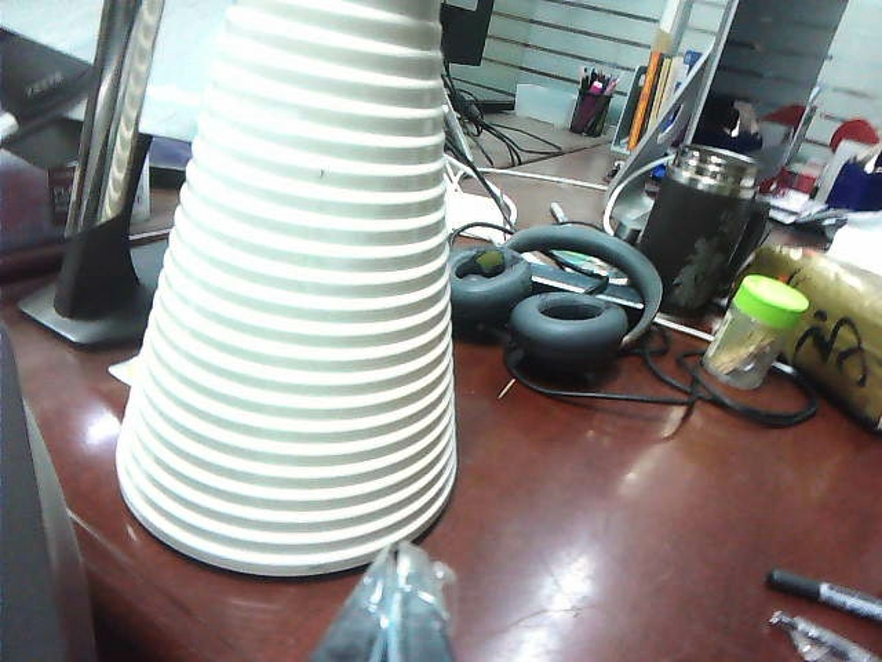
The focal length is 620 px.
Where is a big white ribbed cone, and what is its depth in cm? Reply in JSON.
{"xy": [305, 305], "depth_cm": 23.6}
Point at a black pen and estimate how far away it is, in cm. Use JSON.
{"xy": [827, 595], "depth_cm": 30.7}
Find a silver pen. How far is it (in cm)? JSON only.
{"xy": [820, 639], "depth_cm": 29.0}
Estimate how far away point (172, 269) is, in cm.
25.2
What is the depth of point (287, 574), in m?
0.26
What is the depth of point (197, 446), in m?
0.25
